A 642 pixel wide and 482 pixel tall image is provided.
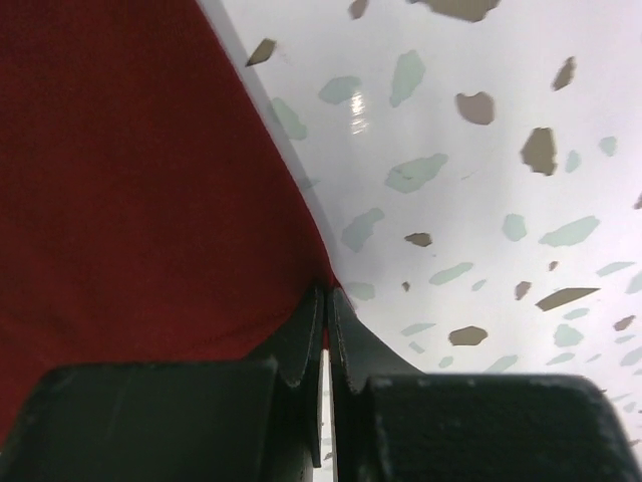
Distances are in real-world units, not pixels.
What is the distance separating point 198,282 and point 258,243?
0.092 feet

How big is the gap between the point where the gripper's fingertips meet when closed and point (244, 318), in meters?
0.03

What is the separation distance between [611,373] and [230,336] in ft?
0.69

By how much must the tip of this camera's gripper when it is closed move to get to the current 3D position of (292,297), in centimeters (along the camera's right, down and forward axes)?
(-1.3, 0.1, 0.2)

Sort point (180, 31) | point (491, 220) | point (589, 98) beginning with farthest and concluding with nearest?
point (491, 220) > point (589, 98) > point (180, 31)

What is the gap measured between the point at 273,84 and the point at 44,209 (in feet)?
0.25

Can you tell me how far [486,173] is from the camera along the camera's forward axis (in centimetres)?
12.8

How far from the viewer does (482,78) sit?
0.358 ft

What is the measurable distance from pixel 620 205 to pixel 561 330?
71 mm

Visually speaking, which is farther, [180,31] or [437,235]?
[437,235]

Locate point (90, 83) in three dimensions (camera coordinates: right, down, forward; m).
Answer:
(-0.059, -0.041, 0.097)

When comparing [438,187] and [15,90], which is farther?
[438,187]

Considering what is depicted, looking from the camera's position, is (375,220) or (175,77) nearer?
(175,77)

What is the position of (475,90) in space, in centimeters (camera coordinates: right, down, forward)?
(4.2, -4.4, 11.1)

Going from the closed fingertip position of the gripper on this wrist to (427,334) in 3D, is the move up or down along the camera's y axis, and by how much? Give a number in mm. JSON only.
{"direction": "down", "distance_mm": 22}

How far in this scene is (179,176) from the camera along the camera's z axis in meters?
0.12

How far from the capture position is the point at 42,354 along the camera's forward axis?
0.495 ft

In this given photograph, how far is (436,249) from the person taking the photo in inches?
5.77

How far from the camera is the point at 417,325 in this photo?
0.17 m

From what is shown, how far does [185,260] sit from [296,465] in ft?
0.30

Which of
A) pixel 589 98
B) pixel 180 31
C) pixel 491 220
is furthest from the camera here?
pixel 491 220

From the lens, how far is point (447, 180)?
128mm

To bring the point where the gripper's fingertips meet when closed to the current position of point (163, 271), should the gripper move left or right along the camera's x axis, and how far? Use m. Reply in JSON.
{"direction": "left", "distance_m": 0.056}

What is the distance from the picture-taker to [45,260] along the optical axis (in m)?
0.13

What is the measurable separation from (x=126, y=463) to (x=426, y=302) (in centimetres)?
14.7

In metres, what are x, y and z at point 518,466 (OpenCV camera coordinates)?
(0.014, 0.016, 0.029)

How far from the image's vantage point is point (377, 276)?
5.98 inches
